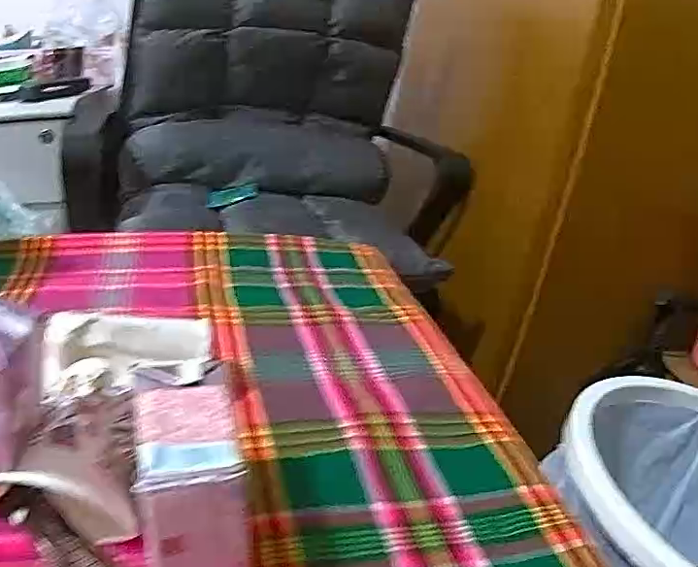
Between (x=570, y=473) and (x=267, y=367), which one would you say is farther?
(x=267, y=367)

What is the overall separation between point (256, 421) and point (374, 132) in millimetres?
786

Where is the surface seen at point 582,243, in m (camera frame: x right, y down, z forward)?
(0.276, -0.061, 0.683)

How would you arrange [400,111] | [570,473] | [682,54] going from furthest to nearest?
[400,111] → [682,54] → [570,473]

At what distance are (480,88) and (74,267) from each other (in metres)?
0.675

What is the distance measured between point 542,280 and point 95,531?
1.997 feet

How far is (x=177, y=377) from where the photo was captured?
0.717 ft

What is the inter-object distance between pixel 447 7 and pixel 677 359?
2.517 feet

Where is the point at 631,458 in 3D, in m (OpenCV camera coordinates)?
(0.213, 0.120, 0.399)

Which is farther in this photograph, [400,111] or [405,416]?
[400,111]

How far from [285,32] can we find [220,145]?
200mm

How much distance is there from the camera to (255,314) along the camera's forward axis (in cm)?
39.9

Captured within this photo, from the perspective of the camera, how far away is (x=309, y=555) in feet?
0.691

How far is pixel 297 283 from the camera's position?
456mm

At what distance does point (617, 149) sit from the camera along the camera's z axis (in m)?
0.636

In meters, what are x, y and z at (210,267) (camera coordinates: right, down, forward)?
(-0.107, -0.016, 0.460)

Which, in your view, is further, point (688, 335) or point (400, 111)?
point (400, 111)

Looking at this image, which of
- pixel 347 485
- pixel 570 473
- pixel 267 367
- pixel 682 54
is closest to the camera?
pixel 347 485

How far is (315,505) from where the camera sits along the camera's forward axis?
23.8cm

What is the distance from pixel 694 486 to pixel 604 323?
35.7cm

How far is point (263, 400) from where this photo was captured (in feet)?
1.004

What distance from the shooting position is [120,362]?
0.282 m

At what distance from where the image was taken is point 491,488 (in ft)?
0.875
